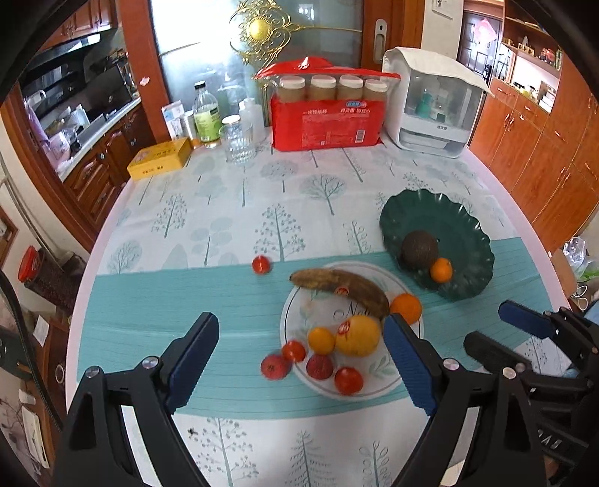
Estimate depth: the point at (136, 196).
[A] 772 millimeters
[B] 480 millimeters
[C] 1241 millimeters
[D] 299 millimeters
B

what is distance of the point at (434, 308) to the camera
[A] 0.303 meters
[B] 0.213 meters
A

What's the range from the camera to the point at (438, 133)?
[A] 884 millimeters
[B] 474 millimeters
B

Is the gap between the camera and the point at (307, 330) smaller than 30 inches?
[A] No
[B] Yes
B

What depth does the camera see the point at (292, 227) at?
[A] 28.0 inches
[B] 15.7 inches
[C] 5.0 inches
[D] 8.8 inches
B

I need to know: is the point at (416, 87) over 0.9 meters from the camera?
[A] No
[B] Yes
A

